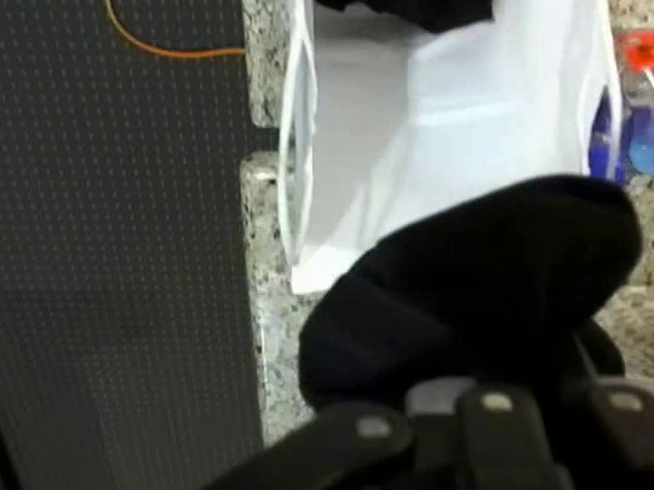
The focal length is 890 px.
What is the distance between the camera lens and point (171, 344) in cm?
204.7

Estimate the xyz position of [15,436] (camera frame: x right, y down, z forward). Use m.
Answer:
(-0.778, 0.480, 2.229)

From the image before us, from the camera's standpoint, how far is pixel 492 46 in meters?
0.655

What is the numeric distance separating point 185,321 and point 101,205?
0.341 meters

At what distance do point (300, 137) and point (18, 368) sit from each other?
1.834m

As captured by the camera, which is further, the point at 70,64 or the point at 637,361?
the point at 70,64

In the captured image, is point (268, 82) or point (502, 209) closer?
point (502, 209)

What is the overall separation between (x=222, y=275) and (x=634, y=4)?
133.1cm

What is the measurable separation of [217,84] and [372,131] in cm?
113.4

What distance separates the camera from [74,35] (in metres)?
1.621

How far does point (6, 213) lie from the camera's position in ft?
6.046

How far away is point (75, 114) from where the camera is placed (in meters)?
1.710

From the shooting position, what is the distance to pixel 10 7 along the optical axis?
159.2 centimetres

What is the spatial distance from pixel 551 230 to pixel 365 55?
541 mm

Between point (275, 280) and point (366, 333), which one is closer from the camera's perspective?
point (366, 333)

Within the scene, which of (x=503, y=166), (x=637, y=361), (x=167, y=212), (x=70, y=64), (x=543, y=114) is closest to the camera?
(x=543, y=114)

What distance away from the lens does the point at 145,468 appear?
2.304 meters

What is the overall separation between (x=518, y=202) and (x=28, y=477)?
239.5 cm

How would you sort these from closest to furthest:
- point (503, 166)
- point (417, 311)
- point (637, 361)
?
1. point (417, 311)
2. point (503, 166)
3. point (637, 361)

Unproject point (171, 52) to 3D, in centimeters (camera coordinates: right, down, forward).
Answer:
(-28.1, -34.8, 163.8)

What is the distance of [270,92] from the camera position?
0.732 meters

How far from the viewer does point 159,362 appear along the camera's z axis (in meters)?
2.083

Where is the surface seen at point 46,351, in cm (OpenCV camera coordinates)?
(-64.6, 24.8, 206.4)
